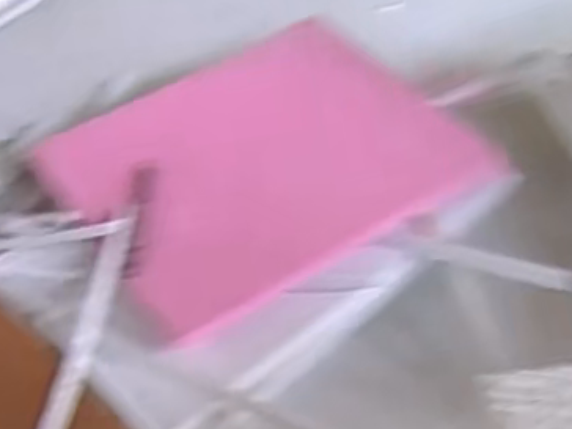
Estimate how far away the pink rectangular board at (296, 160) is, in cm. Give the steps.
Edges: (137, 301), (470, 129)
Actual size ≈ 27.3 cm
Size in pixels = √((470 - 137)² + (301 - 129)²) = 375 px
Focal length ≈ 950 px
Distance = focal length × actual size / size in pixels = 950 × 27.3 / 375 = 69.2 cm
